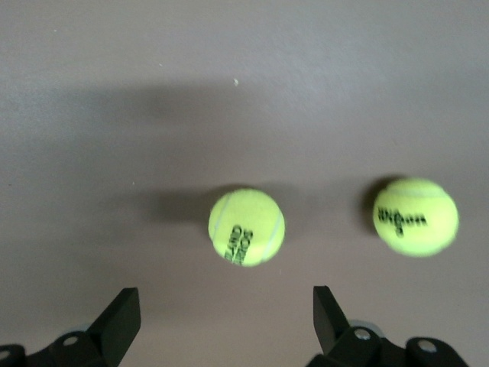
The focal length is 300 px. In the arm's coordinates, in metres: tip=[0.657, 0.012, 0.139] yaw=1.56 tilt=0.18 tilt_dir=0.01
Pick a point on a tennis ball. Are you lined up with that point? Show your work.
Tennis ball: pixel (247, 222)
Going straight down, the gripper lands at: (231, 233)
Error right in the picture: about 0.013 m
Error up in the picture: about 0.008 m
Picture right, in the arm's axes = (cos(yaw), sin(yaw)) = (cos(1.56), sin(1.56)) = (0.011, 1.000)
Picture up, in the arm's axes = (-sin(yaw), cos(yaw)) = (-1.000, 0.011)
Move = error right * picture right + error up * picture up = 0.013 * (0.011, 1.000) + 0.008 * (-1.000, 0.011) = (-0.008, 0.013) m
Target = tip + move = (0.657, 0.012) + (-0.008, 0.013) = (0.649, 0.025) m
Length of the move = sqrt((-0.008)^2 + 0.013^2) = 0.015 m
Lined up (within 0.02 m)? 0.015 < 0.02, so yes
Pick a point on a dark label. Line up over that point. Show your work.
Dark label: pixel (387, 215)
Going straight down, the gripper lands at: (231, 233)
Error right in the picture: about 0.133 m
Error up in the picture: about 0.005 m
Picture right, in the arm's axes = (cos(yaw), sin(yaw)) = (cos(1.56), sin(1.56)) = (0.011, 1.000)
Picture up, in the arm's axes = (-sin(yaw), cos(yaw)) = (-1.000, 0.011)
Move = error right * picture right + error up * picture up = 0.133 * (0.011, 1.000) + 0.005 * (-1.000, 0.011) = (-0.004, 0.133) m
Target = tip + move = (0.657, 0.012) + (-0.004, 0.133) = (0.653, 0.145) m
Length of the move = sqrt((-0.004)^2 + 0.133^2) = 0.133 m
Lined up to begin with (within 0.02 m)? 0.133 >= 0.02, so no
